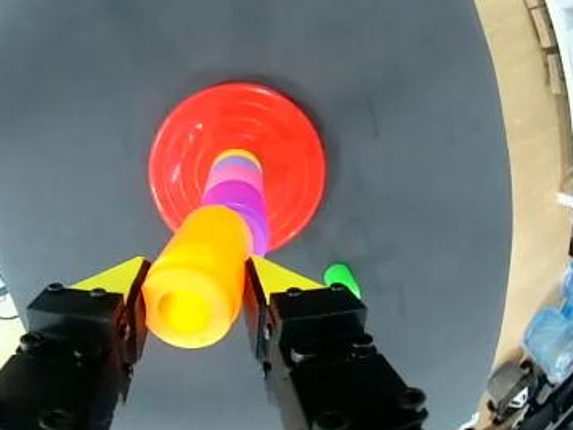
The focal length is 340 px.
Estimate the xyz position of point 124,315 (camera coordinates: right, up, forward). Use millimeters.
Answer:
(-42, -30, 83)

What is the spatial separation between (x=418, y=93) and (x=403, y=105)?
0.022 metres

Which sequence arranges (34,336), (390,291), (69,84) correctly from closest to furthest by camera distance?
(34,336) → (69,84) → (390,291)

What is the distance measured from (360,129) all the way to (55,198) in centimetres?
34.1

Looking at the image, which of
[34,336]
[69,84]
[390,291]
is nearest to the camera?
[34,336]

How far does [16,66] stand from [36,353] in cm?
37.8

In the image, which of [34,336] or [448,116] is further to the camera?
[448,116]

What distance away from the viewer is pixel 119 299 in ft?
0.275

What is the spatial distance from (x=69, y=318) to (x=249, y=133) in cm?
25.2

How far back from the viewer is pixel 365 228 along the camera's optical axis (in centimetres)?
36.3

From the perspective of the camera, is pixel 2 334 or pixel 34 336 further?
pixel 2 334

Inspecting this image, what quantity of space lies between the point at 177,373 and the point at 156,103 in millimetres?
333

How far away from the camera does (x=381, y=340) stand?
0.408 m

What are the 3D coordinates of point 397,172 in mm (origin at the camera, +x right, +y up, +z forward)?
(120, 40, 350)

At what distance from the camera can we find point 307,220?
0.331 m

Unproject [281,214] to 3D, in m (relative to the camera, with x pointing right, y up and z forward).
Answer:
(-0.005, 0.001, 0.325)

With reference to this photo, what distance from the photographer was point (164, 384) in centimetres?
39.7

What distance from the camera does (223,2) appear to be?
0.283 m

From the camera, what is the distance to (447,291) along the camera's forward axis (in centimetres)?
40.1

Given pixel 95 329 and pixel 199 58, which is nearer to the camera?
pixel 95 329

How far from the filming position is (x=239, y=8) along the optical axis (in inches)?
11.32

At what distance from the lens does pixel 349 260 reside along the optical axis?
1.217 ft

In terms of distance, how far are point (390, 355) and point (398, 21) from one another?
40.3 centimetres
